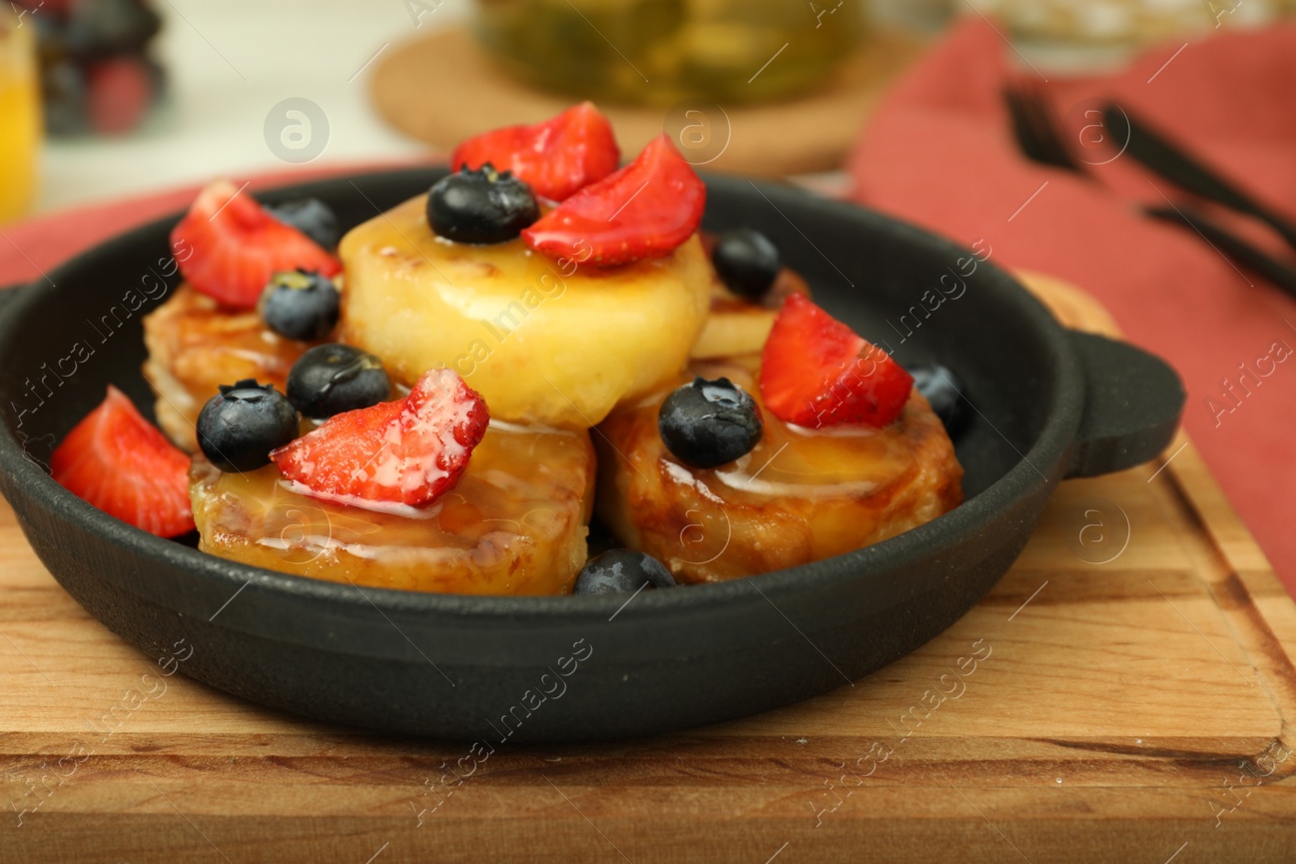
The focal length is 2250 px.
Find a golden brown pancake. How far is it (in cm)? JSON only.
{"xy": [424, 543], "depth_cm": 37.7}
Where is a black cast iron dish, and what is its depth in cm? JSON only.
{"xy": [553, 639], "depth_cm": 35.2}
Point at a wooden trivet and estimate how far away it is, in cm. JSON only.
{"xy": [760, 133], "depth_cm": 68.5}
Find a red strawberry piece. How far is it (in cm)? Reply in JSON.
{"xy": [390, 447], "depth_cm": 38.6}
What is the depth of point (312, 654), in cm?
36.4
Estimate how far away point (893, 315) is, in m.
0.49
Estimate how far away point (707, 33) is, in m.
0.68
